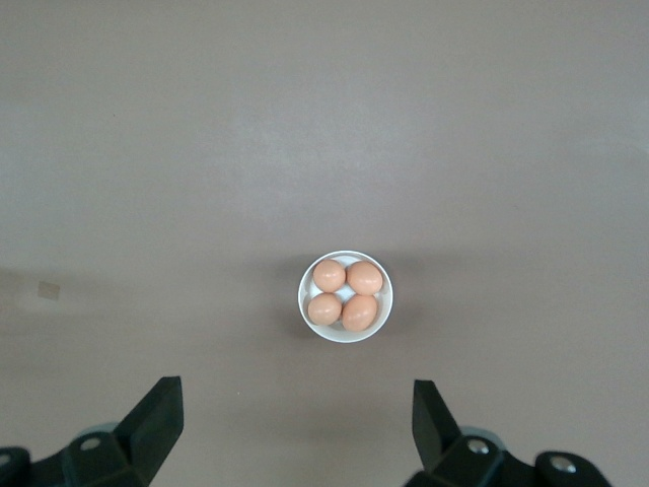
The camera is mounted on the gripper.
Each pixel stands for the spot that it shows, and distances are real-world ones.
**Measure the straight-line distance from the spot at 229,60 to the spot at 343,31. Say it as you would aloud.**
Fifteen centimetres

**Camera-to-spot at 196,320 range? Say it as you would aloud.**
Fifty-five centimetres

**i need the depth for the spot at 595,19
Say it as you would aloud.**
Fifty centimetres

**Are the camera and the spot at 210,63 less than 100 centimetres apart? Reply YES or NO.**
YES

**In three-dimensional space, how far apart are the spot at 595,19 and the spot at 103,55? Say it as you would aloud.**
Sixty-four centimetres

